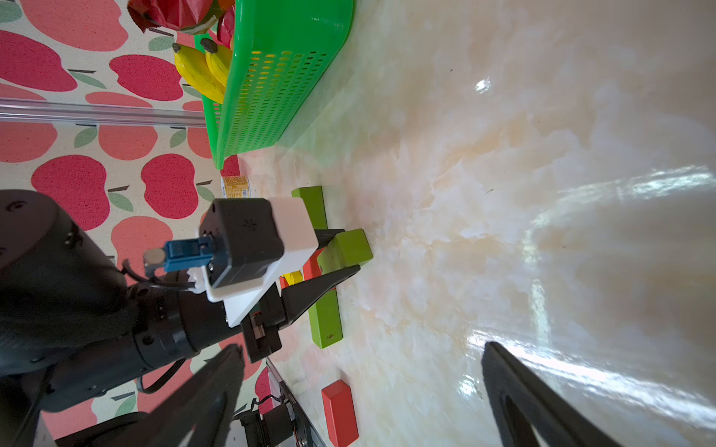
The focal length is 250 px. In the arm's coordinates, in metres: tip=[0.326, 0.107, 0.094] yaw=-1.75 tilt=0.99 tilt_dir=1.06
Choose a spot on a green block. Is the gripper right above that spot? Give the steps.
Green block: pixel (347, 248)
Spot straight below the gripper: (490, 292)
Error right in the image ≈ -0.120 m
Error up in the image ≈ -0.003 m
Image right, in the arm's axes = (cos(yaw), sin(yaw)) = (cos(-1.75), sin(-1.75)) = (-0.178, -0.984)
Image up, in the arm's axes = (-sin(yaw), cos(yaw)) = (0.984, -0.178)
Move = error right × image right + error up × image up = -0.120 × (-0.178, -0.984) + (-0.003) × (0.984, -0.178) = (0.018, 0.119) m
Goal = tip + move = (0.326, 0.107) + (0.018, 0.119) = (0.344, 0.226) m
Distance to move = √(0.018² + 0.119²) = 0.120 m
Lined up (within 0.02 m)? 0.120 ≥ 0.02, so no
